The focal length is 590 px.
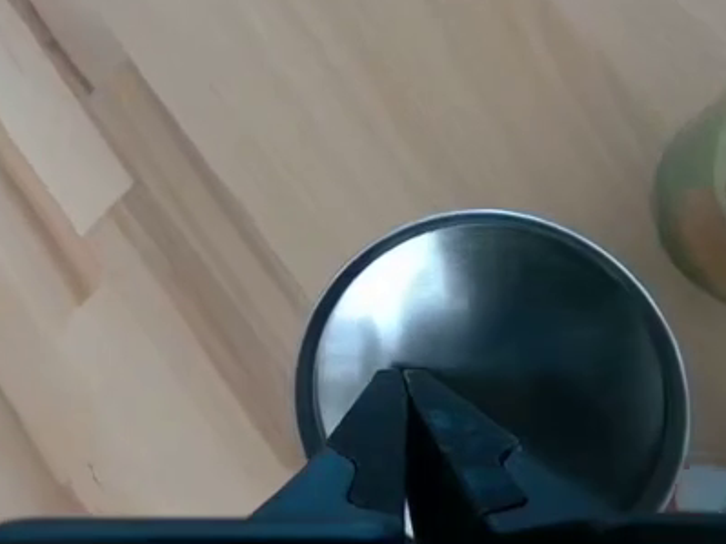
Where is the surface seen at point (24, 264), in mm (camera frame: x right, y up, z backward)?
(-178, 4, -308)

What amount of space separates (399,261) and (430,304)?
11 mm

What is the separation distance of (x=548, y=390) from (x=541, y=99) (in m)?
0.108

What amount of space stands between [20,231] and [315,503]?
0.307 meters

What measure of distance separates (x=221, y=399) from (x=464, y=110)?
170 millimetres

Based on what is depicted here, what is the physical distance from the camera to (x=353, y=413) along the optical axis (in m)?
0.085

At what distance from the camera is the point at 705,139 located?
0.139 metres

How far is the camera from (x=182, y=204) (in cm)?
28.1

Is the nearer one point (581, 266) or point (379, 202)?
point (581, 266)

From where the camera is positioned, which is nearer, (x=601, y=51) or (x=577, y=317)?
(x=577, y=317)

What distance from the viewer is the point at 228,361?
0.904ft

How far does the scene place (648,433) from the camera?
121mm

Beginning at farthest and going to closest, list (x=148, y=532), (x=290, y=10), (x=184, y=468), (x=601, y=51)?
(x=184, y=468), (x=290, y=10), (x=601, y=51), (x=148, y=532)

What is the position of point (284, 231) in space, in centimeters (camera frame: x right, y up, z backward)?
(-2.9, 1.5, -21.9)

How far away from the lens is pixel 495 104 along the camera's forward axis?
7.75 inches

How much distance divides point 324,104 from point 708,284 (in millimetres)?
135

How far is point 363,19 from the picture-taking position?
0.686 ft

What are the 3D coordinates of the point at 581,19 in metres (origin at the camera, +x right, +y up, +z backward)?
(0.068, 0.079, -0.189)

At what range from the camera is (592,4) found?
0.188m

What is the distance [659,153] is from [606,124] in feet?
0.059

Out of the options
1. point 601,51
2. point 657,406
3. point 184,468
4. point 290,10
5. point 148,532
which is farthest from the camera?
point 184,468

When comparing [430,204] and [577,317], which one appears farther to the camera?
[430,204]

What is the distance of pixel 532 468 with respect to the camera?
6.9 centimetres
